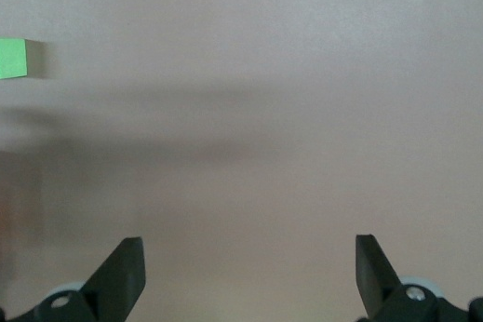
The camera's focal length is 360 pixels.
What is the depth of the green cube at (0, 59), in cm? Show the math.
True size ≈ 5.9 cm
Opposite edges: (0, 38), (0, 78)
Size in the image = 78 - 38 = 40 px
Distance = focal length * true size / size in the image = 360 * 5.9 / 40 = 53.1 cm
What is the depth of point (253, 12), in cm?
57.0
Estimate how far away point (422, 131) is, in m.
0.598
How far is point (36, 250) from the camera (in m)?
0.649
